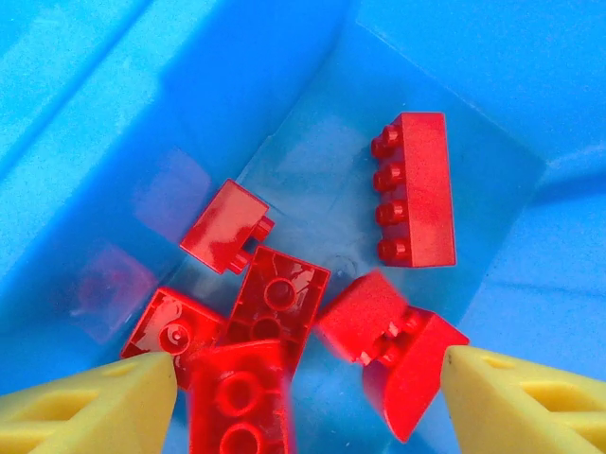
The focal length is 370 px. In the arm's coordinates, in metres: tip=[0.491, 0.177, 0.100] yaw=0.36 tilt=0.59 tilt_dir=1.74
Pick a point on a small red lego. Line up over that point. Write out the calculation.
Small red lego: at (282, 288)
Where the gripper would land: (292, 337)
Offset right in the image ≈ -0.004 m
Offset up in the image ≈ 0.018 m
Image right, in the arm's axes = (cos(yaw), sin(yaw)) = (cos(0.36), sin(0.36)) = (0.936, 0.352)
Image up, in the arm's axes = (-sin(yaw), cos(yaw)) = (-0.352, 0.936)
Move = offset right × image right + offset up × image up = -0.004 × (0.936, 0.352) + 0.018 × (-0.352, 0.936) = (-0.010, 0.015) m
New position = tip + move = (0.491, 0.177) + (-0.010, 0.015) = (0.481, 0.192) m
Length of the move = √((-0.010)² + 0.015²) = 0.018 m
Lined up to begin with (within 0.02 m)? 0.018 < 0.02, so yes
